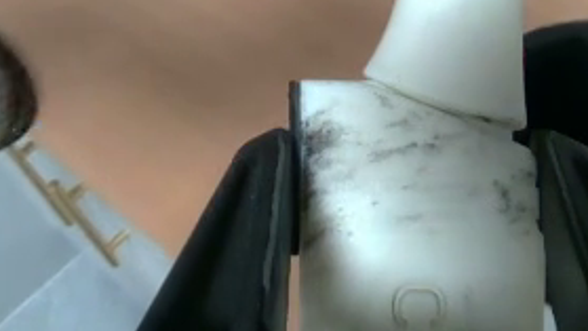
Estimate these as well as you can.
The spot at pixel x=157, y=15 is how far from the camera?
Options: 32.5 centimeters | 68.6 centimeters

68.6 centimeters

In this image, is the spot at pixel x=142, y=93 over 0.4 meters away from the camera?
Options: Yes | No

Yes

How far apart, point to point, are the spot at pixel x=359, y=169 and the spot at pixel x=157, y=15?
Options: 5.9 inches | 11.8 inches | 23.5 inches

23.5 inches

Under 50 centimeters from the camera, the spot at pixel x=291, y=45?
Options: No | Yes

No

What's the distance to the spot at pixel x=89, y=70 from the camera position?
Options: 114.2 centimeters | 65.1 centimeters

65.1 centimeters

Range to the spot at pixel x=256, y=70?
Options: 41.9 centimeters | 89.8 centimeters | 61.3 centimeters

61.3 centimeters

